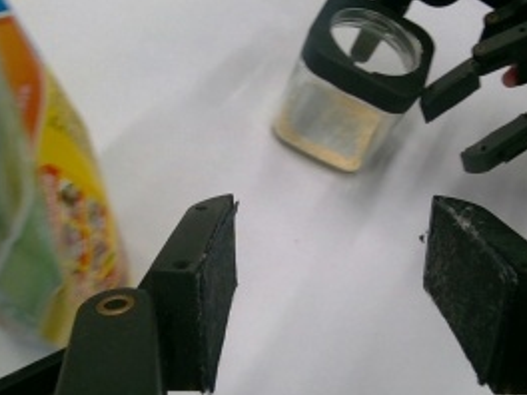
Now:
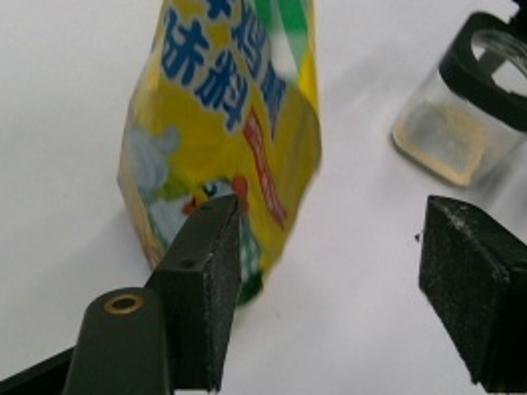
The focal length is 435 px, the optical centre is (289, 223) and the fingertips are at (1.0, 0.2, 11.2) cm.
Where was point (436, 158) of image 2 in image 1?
[322, 146]
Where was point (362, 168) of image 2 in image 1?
[241, 166]
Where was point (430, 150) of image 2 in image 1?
[316, 138]
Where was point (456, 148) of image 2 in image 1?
[344, 132]
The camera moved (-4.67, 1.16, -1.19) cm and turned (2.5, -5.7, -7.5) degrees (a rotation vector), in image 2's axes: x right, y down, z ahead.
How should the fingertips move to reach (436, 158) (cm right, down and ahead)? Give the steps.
In image 1: (322, 146)
Lens distortion: small
With the camera's turn undone = (322, 146) rotated by (-2.5, 5.7, 7.5) degrees = (374, 172)
Parallax in x = 374 - 436 = -62 px
Pixels from centre = 374 - 289 = 85 px
Depth = (focal length * move right - pixels from centre * move ahead) / parallax = (435 * (-4.67) - 85 * (-1.19)) / (-62) = (-2031.45 - (-101.15)) / (-62) = -1930.3 / (-62) = 31.1 cm
Right of the camera = (x - centre x) * depth / focal length = (436 - 289) * 31.1 / 435 = 10.5 cm
Down from the camera = (y - centre y) * depth / focal length = (158 - 223) * 31.1 / 435 = -4.6 cm
From the fingertips = (right, down, depth) - fingertips = (10.5, -4.6, 31.1) - (1.0, 0.2, 11.2) = (9.5, -4.8, 19.9) cm
Between the fingers? no
